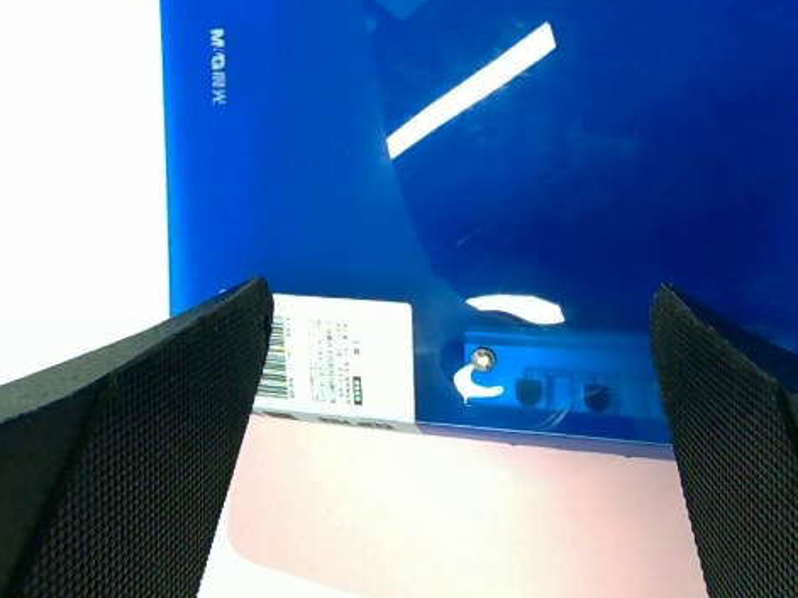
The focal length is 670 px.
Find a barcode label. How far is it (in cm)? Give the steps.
Position in the image: (275, 383)
Endpoints: (276, 317), (276, 397)
Size in pixels = 397 - 317 = 80 px
Actual size ≈ 2.9 cm
Distance = focal length · actual size / size in pixels = 670 · 2.9 / 80 = 24.3 cm
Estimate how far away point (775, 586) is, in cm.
8.5
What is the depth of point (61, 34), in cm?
24.1
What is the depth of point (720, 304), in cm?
20.1
